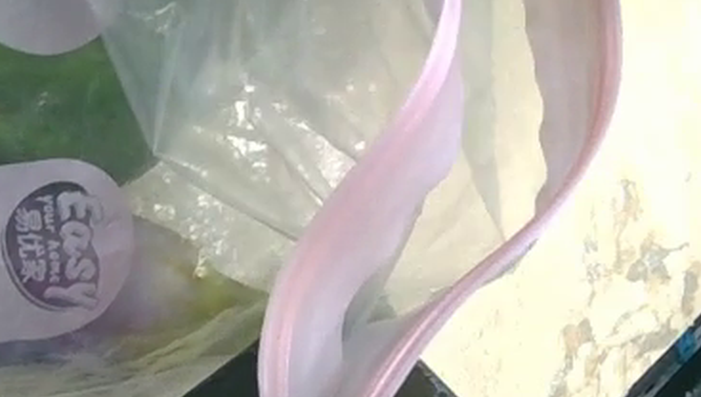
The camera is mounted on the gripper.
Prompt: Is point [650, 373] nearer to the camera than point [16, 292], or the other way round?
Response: point [16, 292]

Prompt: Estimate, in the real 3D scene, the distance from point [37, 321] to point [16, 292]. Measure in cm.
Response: 0.6cm

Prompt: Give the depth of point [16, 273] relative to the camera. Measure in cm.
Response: 11.7cm

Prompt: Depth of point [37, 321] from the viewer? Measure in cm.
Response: 12.1cm

